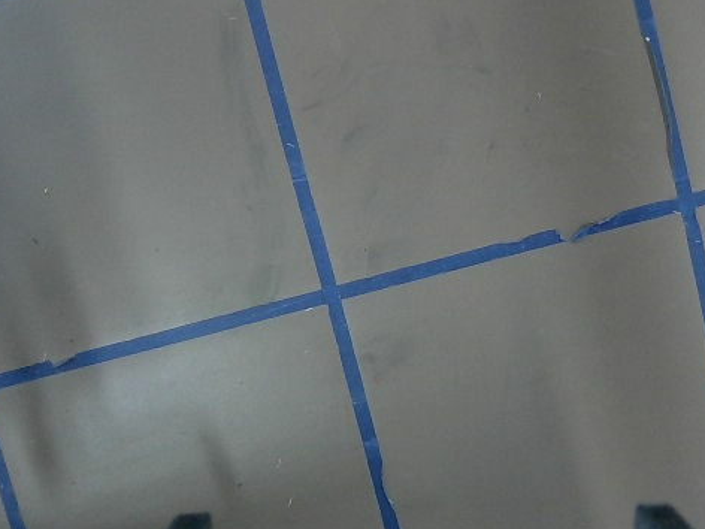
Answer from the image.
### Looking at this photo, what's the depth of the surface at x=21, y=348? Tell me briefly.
Seen from the camera, the surface at x=21, y=348 lies at a depth of 45.8 cm.

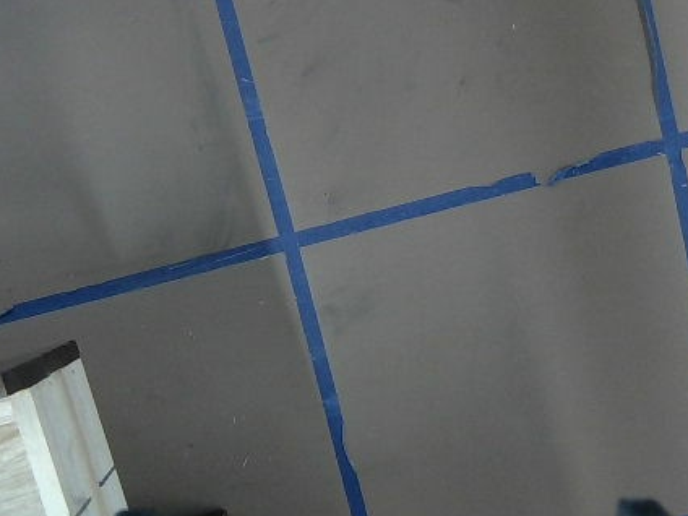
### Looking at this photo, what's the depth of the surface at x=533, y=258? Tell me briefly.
Seen from the camera, the surface at x=533, y=258 lies at a depth of 46.3 cm.

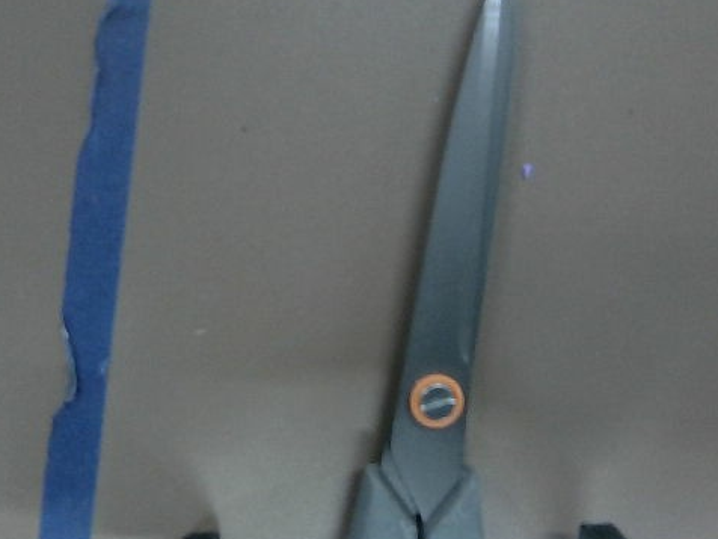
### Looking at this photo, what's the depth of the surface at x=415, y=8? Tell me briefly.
Seen from the camera, the surface at x=415, y=8 lies at a depth of 13.6 cm.

